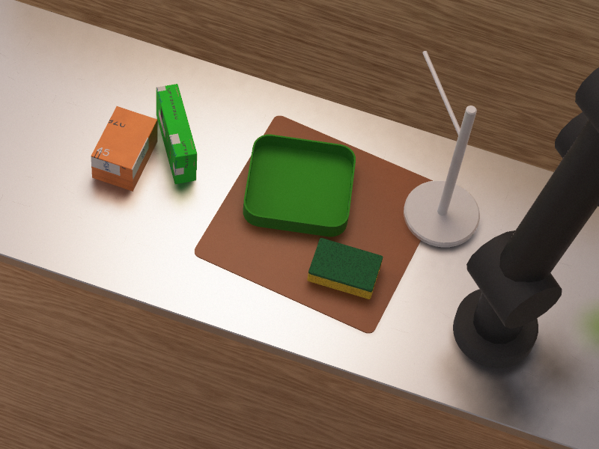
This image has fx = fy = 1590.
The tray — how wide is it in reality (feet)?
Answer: 0.6 ft
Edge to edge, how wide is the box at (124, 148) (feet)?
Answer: 0.3 ft
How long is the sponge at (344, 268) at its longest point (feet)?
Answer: 0.4 ft
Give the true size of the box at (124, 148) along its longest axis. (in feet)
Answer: 0.4 ft
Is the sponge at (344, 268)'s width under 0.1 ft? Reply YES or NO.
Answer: NO
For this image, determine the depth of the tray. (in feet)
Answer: 9.3 ft
